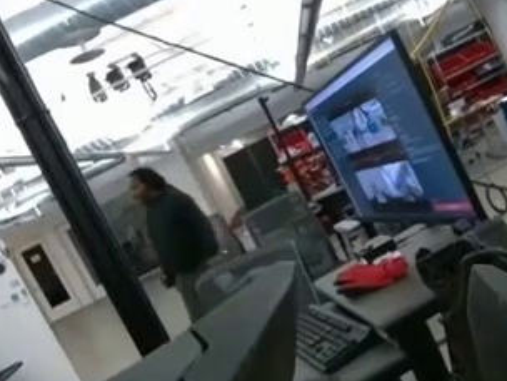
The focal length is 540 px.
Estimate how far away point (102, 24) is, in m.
3.625
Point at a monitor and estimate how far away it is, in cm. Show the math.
Pixel: (376, 121)
Opposite edges: (349, 65), (423, 220)
Apparent span = sqrt((423 - 349)**2 + (220 - 65)**2) = 172 px
Actual span ~ 40.9 cm
Depth = focal length * actual span / apparent span = 540 * 40.9 / 172 = 128.4 cm
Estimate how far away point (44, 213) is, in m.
5.054
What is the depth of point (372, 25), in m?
5.522
